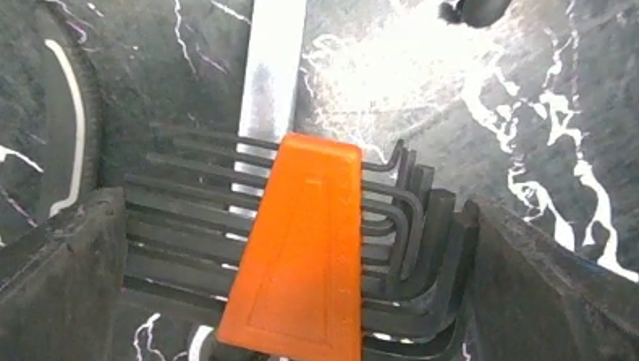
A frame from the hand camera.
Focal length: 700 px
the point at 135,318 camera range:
25 centimetres
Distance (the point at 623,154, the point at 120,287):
20 centimetres
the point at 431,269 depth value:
14 centimetres
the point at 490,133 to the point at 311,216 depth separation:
12 centimetres
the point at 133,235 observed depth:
15 centimetres
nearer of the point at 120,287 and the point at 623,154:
the point at 120,287
